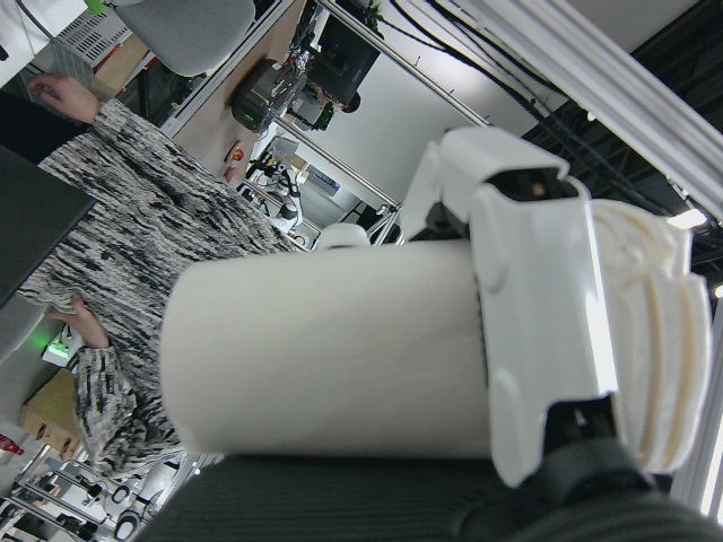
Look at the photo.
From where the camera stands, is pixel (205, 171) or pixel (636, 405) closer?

pixel (636, 405)

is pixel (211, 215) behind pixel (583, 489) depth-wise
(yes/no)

yes

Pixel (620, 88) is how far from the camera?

approx. 21.5 inches

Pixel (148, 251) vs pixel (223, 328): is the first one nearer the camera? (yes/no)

no

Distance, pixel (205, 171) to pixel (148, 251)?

approx. 8.5 inches

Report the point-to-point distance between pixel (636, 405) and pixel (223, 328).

approx. 3.1 inches

